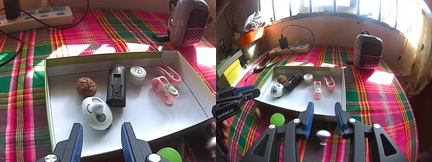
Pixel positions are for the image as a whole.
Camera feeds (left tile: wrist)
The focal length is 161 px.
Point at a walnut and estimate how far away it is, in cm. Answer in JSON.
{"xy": [86, 86], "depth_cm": 20.9}
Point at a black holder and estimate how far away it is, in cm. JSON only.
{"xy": [116, 86], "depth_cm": 21.9}
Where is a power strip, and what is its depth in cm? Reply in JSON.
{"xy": [28, 20], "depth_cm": 33.8}
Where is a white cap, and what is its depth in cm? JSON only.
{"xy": [137, 73], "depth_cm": 24.5}
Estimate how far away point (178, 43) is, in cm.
34.8
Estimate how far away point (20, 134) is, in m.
0.175
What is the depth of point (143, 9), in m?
0.532
